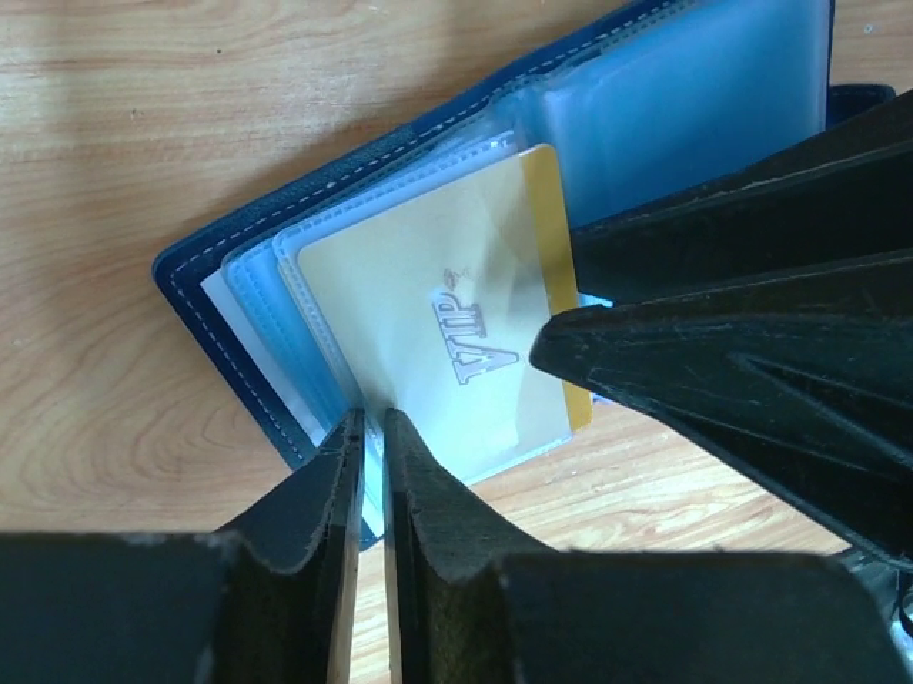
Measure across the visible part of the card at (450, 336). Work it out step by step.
Physical span ≈ 5.4 cm
Edge pixels: (353, 379), (574, 283)
Span in the image = sqrt((574 - 353)^2 + (379 - 283)^2) = 241 px
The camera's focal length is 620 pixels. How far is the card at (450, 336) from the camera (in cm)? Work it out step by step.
Depth = focal length * physical span / span in the image = 620 * 5.4 / 241 = 13.9 cm
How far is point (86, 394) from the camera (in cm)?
12.7
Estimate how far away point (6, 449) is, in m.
0.126
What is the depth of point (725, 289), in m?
0.103
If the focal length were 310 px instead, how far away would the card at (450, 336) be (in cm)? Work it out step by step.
Depth = focal length * physical span / span in the image = 310 * 5.4 / 241 = 6.9 cm
